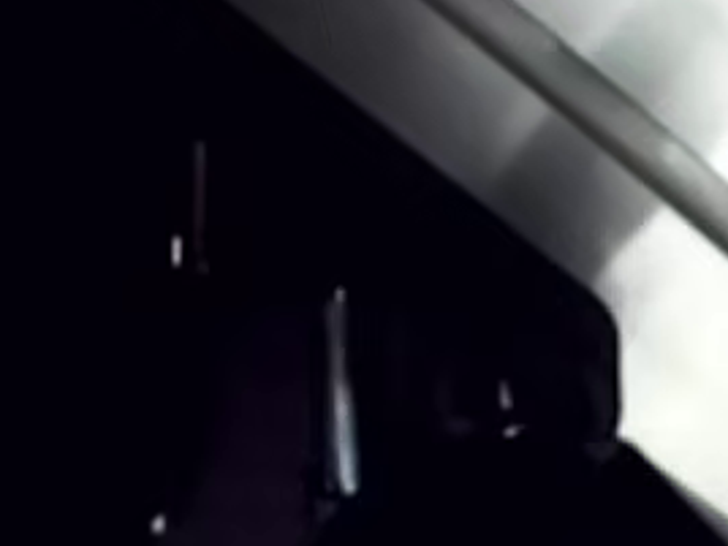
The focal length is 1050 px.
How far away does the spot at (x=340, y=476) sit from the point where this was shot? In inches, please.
approximately 7.3 in
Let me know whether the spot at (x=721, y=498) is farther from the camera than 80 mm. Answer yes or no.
yes
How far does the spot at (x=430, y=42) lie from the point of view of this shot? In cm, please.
approximately 16.4 cm
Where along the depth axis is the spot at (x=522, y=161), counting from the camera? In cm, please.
approximately 17.0 cm
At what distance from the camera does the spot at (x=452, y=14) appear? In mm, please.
approximately 164 mm
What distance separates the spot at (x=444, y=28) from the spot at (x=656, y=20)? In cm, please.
approximately 3.4 cm
